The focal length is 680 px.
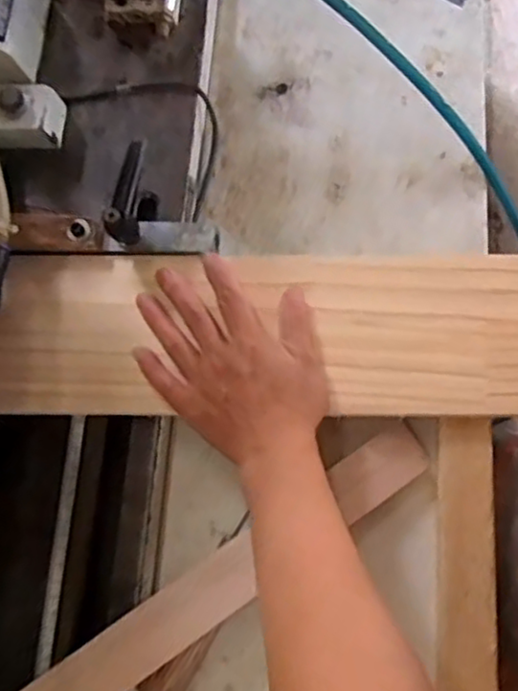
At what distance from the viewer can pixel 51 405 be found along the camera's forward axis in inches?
20.68

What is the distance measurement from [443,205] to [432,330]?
0.121 m

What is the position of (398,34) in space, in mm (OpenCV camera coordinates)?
(125, -278, 583)

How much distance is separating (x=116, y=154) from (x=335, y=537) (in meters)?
0.370

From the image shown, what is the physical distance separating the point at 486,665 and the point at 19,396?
0.373 metres

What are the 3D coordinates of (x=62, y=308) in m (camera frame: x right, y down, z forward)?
(-0.144, -0.029, 0.540)

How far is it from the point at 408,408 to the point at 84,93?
0.377m

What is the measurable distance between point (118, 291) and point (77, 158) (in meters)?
0.132

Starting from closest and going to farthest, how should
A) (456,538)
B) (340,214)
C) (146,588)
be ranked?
1. (456,538)
2. (146,588)
3. (340,214)

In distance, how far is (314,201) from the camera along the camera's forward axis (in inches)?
22.19

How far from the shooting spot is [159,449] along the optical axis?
1.697 ft

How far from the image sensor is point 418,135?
1.850ft

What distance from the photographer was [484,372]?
47.0 centimetres

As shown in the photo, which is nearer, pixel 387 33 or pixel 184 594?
pixel 184 594

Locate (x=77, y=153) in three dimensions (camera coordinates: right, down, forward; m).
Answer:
(-0.147, -0.160, 0.587)

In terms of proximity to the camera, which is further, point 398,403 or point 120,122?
point 120,122

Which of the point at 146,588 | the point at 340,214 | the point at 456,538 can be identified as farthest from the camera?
the point at 340,214

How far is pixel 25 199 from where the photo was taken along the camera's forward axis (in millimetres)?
574

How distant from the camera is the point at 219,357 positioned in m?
0.485

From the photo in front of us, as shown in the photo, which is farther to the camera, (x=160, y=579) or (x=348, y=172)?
(x=348, y=172)

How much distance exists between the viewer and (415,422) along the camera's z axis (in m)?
0.490

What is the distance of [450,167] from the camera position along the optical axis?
0.551 meters

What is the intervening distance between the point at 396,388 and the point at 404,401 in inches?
0.41
